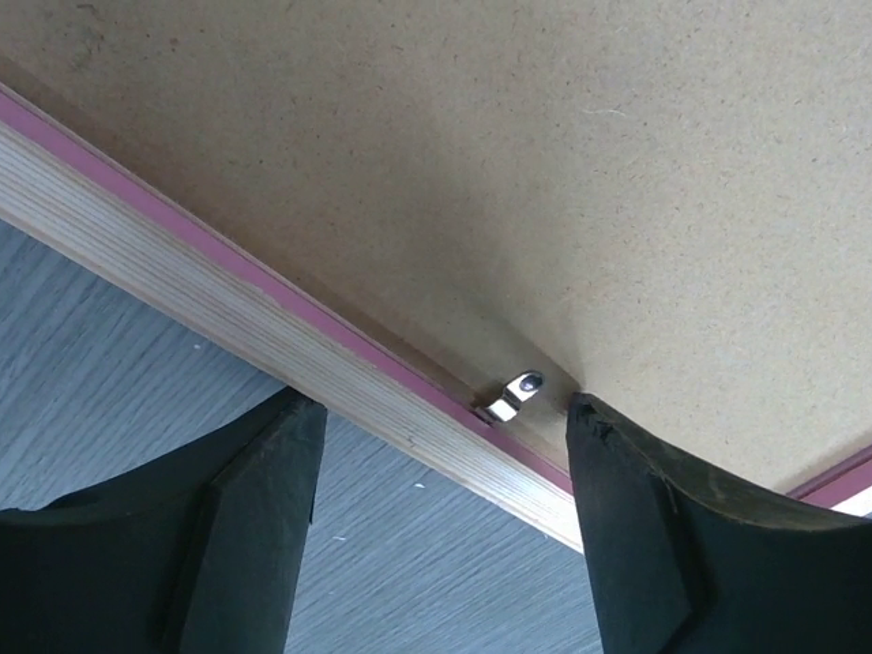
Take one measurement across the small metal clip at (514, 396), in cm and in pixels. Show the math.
Actual size ≈ 1.9 cm
Endpoints: (486, 420), (542, 374)
Size in pixels = √((542 - 486)² + (420 - 374)²) = 72 px
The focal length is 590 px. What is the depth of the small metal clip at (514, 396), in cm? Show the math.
Depth = focal length × actual size / size in pixels = 590 × 1.9 / 72 = 15.6 cm
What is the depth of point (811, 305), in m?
0.15
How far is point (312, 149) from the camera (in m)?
0.11
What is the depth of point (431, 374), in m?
0.15
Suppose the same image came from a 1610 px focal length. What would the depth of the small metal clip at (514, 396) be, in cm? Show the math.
Depth = focal length × actual size / size in pixels = 1610 × 1.9 / 72 = 42.5 cm
